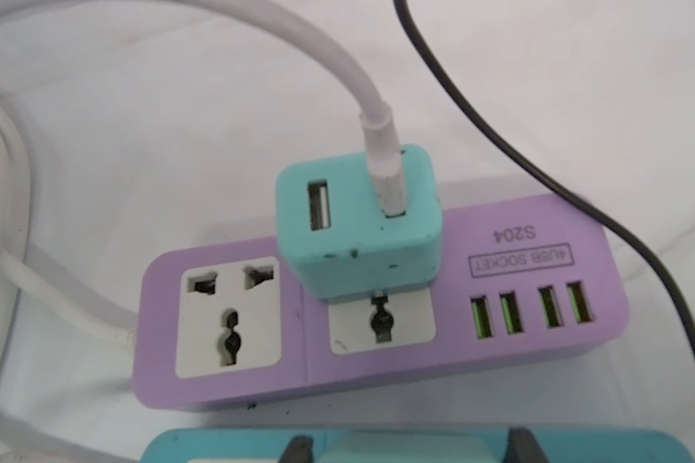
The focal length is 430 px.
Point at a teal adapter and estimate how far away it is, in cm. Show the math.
Location: (352, 253)
Edges: (277, 239), (441, 211)
Apparent size = √((441 - 277)² + (239 - 211)²) = 166 px
Actual size ≈ 4.0 cm
Depth = focal length × actual size / apparent size = 430 × 4.0 / 166 = 10.4 cm
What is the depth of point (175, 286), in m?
0.14
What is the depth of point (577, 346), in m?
0.13
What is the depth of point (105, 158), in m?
0.20
